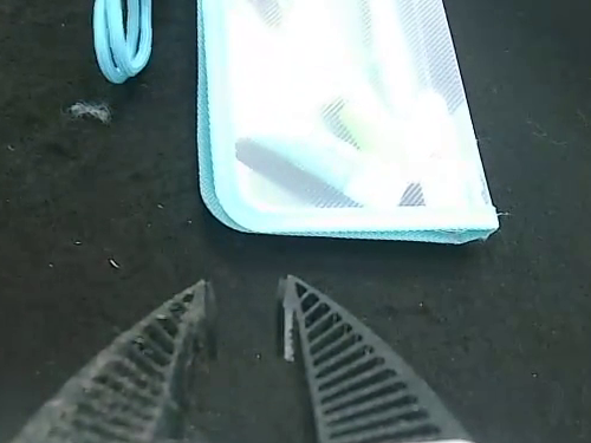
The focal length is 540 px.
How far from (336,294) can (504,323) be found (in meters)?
0.083

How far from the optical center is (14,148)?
8.53 inches

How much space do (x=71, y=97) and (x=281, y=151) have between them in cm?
9.7

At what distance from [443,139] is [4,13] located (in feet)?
0.722

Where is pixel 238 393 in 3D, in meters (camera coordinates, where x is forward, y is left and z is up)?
(0.206, 0.022, -0.067)

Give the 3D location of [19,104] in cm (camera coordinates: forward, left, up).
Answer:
(22.5, 11.8, 5.0)

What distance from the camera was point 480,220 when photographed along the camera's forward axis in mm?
256

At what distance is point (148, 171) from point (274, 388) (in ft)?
0.348

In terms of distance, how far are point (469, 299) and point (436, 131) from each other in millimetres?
88

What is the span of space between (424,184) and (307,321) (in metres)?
0.163

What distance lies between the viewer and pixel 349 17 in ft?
0.982

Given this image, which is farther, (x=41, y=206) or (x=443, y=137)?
(x=443, y=137)

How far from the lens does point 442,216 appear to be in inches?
9.90

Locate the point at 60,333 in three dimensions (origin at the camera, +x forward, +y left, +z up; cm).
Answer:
(19.5, 8.7, -4.2)

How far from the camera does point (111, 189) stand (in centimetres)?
22.2

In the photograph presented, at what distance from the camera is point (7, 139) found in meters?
0.217

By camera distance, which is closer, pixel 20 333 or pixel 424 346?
pixel 20 333

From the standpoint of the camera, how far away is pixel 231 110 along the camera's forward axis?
0.245 m

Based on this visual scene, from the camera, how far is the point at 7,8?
24.1 centimetres

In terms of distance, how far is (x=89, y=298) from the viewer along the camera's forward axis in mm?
203

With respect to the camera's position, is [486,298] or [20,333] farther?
[486,298]
